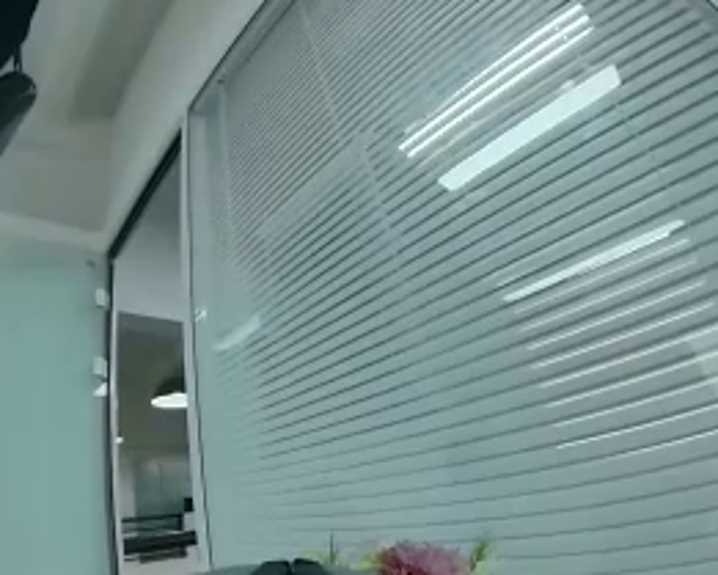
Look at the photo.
Where along the depth axis is the spot at pixel (50, 394), counting from the camera?
[A] 138.8 cm [B] 77.2 cm [C] 42.9 cm [D] 249.8 cm
-> [A] 138.8 cm
Where along the depth axis is the spot at pixel (114, 381), counting from the camera?
[A] 162.2 cm [B] 90.2 cm [C] 27.9 cm [D] 50.2 cm
-> [A] 162.2 cm
Where along the depth axis is the spot at pixel (526, 202), counting from the camera?
[A] 101.0 cm [B] 50.7 cm [C] 71.6 cm [D] 35.9 cm
-> [B] 50.7 cm
